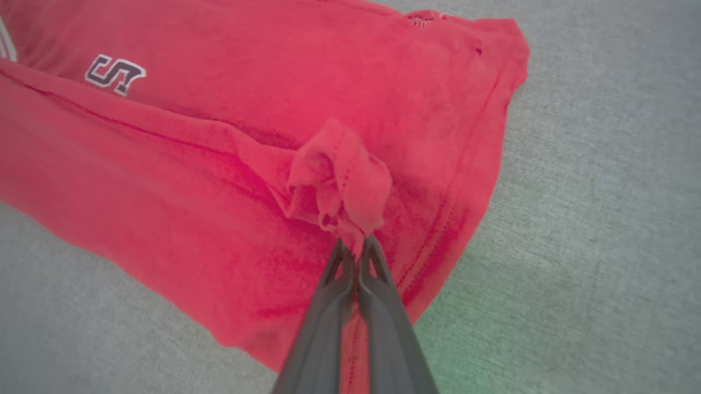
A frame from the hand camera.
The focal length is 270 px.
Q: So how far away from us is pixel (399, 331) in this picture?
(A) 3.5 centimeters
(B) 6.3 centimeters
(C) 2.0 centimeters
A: B
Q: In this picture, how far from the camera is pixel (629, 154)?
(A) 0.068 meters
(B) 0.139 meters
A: B
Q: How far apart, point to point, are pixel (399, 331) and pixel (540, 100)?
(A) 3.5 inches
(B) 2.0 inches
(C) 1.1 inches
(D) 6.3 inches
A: D
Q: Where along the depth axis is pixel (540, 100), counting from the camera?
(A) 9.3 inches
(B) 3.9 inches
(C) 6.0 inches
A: C
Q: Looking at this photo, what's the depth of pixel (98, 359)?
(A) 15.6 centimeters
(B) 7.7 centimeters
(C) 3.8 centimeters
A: A
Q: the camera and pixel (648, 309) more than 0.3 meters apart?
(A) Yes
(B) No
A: B
